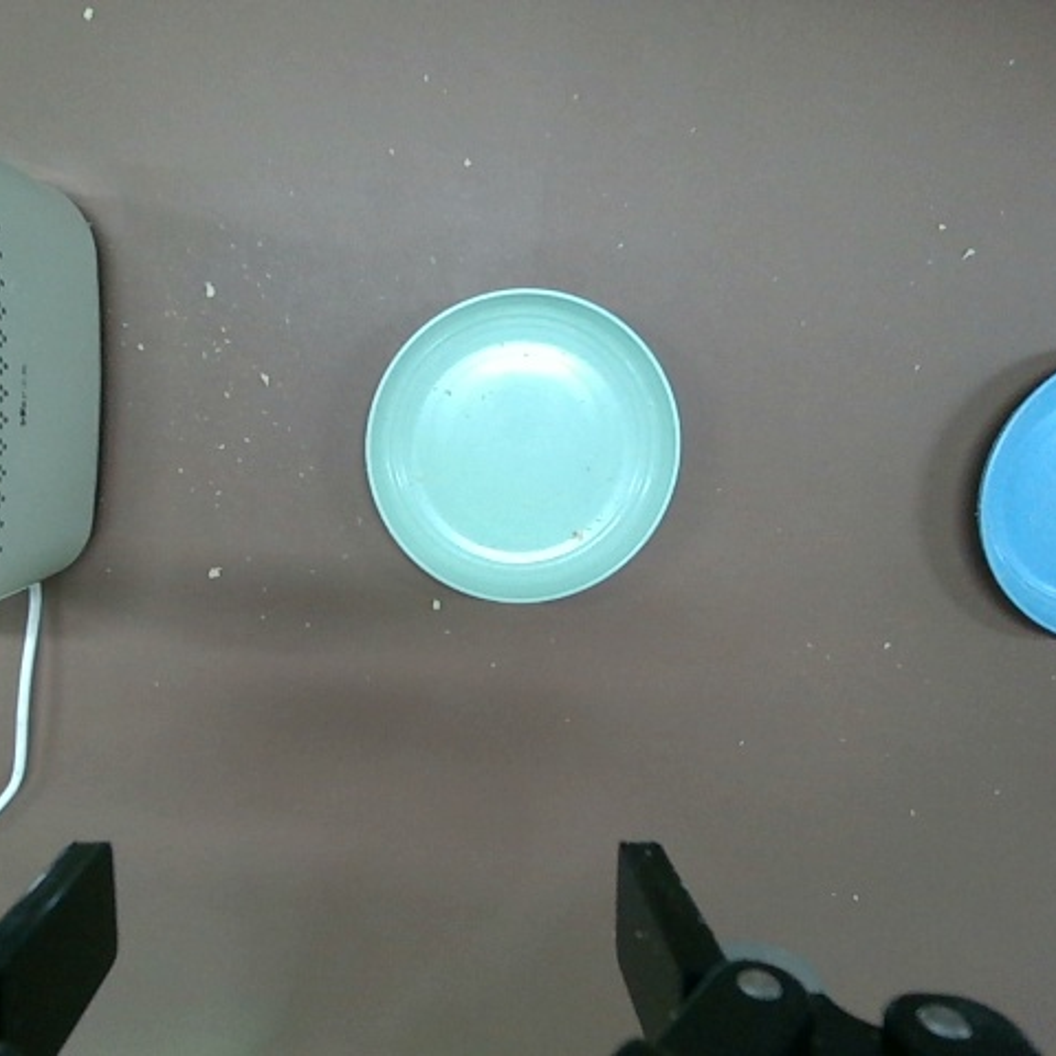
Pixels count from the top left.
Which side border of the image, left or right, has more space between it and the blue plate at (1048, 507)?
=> left
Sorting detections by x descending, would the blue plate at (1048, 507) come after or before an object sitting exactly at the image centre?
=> before
